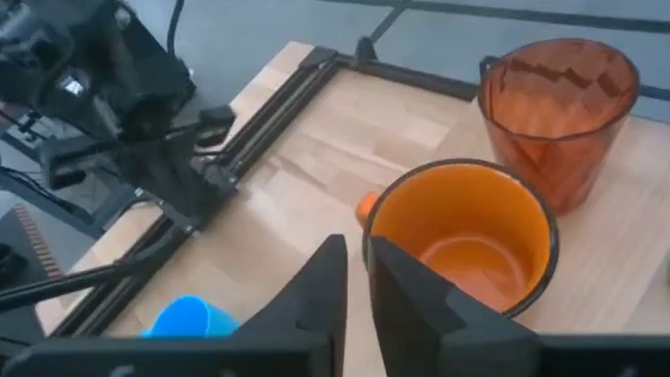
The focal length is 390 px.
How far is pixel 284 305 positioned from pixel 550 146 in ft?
0.749

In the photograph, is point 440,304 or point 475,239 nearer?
point 440,304

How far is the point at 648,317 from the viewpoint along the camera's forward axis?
0.377m

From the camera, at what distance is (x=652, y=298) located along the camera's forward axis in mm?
384

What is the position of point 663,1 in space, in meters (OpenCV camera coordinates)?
(1.413, -0.802, 1.696)

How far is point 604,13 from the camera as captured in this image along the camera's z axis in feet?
5.864

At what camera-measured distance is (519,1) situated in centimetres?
205.2

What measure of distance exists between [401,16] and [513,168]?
2355mm

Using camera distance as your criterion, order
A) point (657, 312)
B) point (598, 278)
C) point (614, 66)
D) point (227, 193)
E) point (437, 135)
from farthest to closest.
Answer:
point (227, 193)
point (437, 135)
point (657, 312)
point (598, 278)
point (614, 66)

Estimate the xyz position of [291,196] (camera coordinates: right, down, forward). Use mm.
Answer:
(-71, 14, 637)

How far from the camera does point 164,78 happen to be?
355 mm

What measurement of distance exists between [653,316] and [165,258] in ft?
2.166

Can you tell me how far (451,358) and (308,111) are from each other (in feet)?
2.330

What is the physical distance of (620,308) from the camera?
0.880ft

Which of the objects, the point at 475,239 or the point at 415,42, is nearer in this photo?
the point at 475,239

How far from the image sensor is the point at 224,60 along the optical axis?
2.929 m

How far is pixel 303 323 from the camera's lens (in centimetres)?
6.0

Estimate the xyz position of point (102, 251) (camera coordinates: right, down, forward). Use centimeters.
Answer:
(-44.8, 12.1, 74.1)

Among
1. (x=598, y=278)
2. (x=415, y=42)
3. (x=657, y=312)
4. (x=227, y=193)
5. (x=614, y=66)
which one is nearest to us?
(x=614, y=66)

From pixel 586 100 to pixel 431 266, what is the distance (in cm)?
16.7

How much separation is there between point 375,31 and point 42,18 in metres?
2.265

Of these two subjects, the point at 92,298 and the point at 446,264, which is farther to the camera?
the point at 92,298

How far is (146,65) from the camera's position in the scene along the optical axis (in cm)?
35.0
